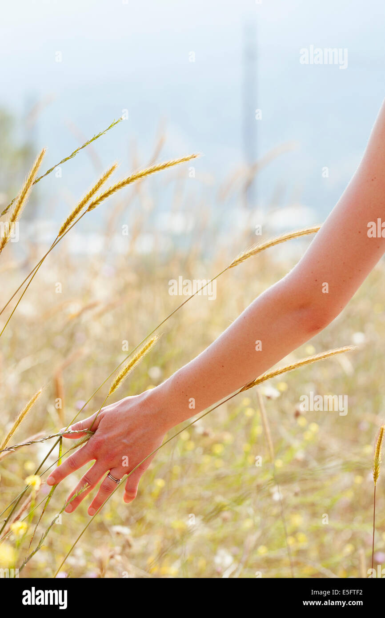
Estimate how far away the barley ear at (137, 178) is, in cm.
250.1
